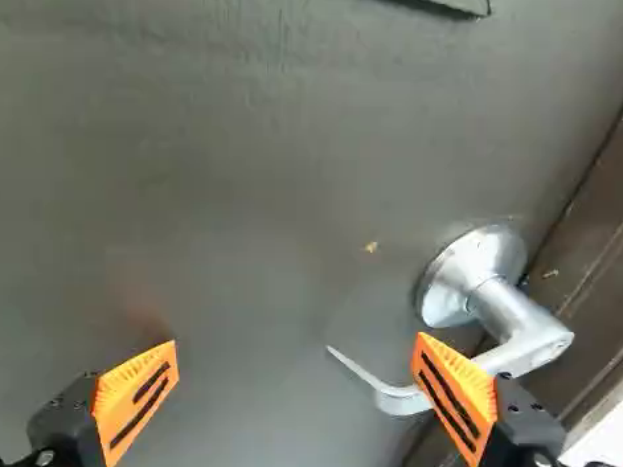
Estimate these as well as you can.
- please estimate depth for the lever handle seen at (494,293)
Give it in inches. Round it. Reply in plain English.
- Roughly 8 inches.
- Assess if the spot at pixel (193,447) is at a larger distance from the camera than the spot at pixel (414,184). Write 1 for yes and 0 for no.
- 1
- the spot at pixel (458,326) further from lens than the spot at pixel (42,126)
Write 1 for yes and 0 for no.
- 1
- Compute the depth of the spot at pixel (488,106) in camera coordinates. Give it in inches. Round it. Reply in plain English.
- 7 inches, roughly.
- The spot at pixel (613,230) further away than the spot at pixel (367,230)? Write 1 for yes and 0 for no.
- 1
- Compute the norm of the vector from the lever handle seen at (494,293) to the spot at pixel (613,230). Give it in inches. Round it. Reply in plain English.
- They're about 3 inches apart.
